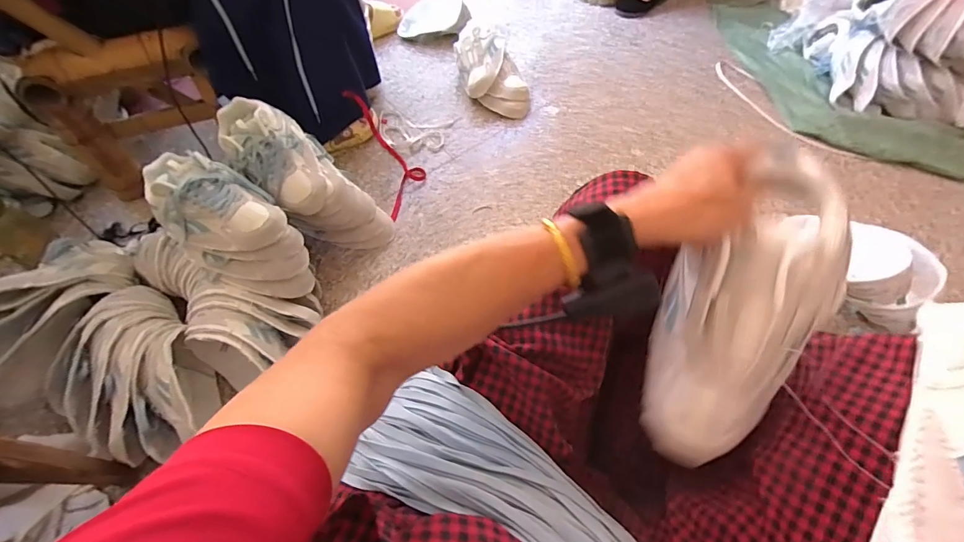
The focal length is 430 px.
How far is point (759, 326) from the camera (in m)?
0.312
